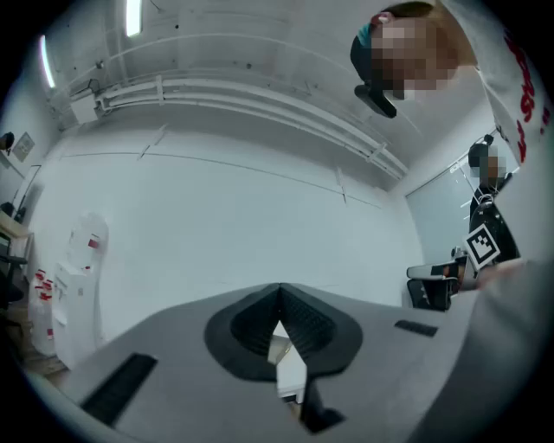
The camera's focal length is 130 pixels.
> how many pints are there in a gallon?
8 pints
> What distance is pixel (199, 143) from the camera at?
113.9 centimeters, roughly.
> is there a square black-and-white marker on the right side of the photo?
yes, there is
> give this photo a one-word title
workshop
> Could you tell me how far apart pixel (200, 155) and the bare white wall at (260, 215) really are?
That's roughly 85.6 centimeters.
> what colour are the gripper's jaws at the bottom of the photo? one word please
black
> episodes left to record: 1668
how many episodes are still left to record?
1668 episodes
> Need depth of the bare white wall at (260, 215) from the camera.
Close to 103.7 centimeters.
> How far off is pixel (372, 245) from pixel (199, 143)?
Approximately 222.9 centimeters.
